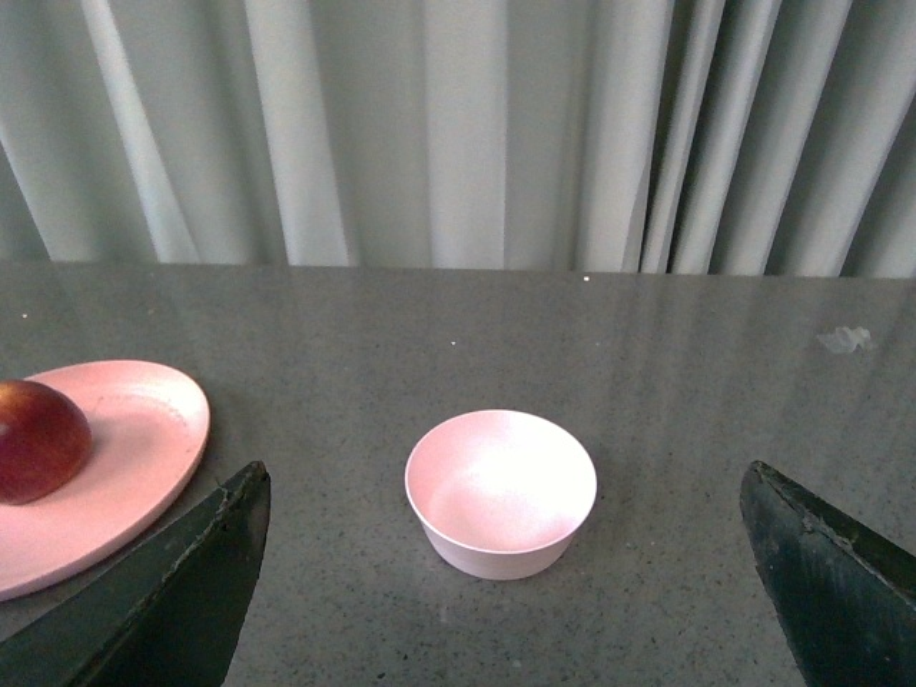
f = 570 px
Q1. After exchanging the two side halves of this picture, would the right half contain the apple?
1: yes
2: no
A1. 1

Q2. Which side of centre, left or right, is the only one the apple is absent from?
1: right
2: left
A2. 1

